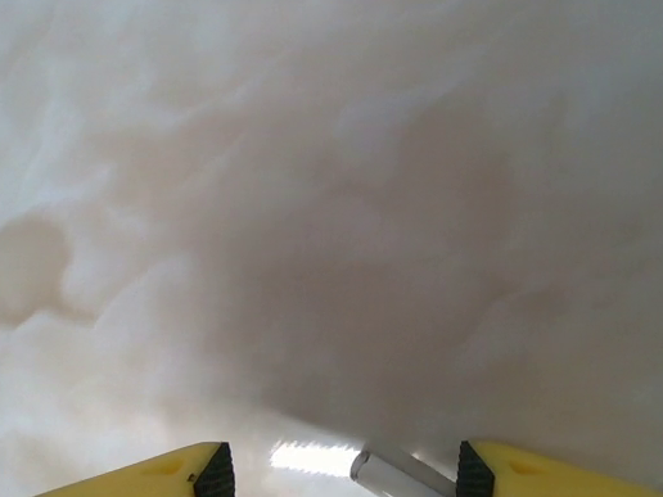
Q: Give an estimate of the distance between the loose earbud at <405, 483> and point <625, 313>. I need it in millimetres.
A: roughly 51 mm
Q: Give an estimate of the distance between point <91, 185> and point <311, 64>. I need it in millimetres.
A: roughly 57 mm
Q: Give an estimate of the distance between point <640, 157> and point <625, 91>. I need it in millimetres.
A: roughly 10 mm
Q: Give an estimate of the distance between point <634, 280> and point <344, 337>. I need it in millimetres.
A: roughly 50 mm
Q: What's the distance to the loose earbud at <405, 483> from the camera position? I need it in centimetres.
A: roughly 9.5 cm
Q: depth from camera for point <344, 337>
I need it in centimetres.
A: roughly 9.6 cm
